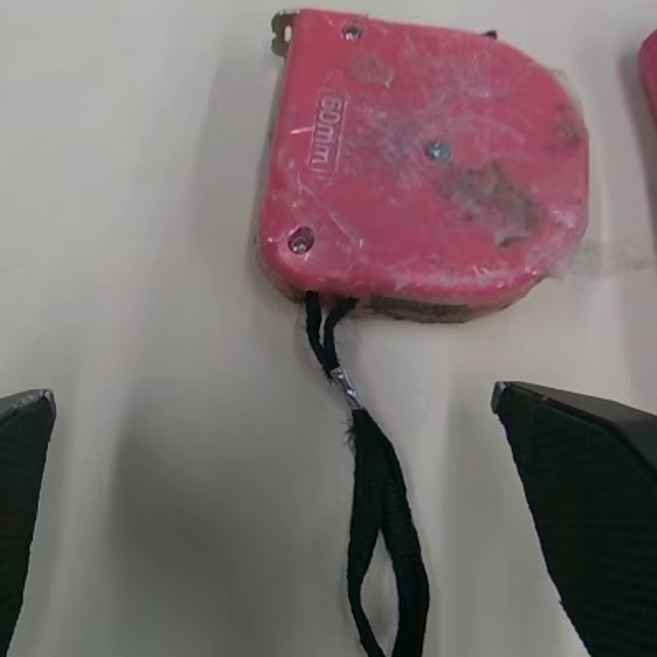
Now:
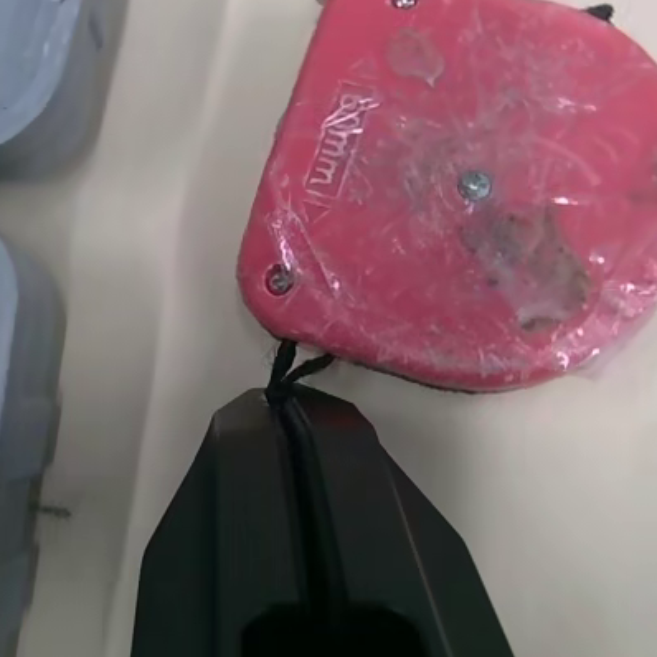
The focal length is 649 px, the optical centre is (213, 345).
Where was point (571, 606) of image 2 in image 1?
out of view
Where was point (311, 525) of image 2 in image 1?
on the gripper
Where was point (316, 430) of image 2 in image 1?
on the gripper
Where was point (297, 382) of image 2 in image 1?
on the gripper
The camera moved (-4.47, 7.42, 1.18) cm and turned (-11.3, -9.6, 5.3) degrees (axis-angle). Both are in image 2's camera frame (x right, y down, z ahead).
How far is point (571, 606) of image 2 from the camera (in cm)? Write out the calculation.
Match in image 1: out of view, so can't triangulate
Estimated depth ≈ 9.6 cm
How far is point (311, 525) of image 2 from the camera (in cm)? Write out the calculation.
Match in image 1: it moves with the camera, so can't triangulate
Estimated depth ≈ 6.9 cm
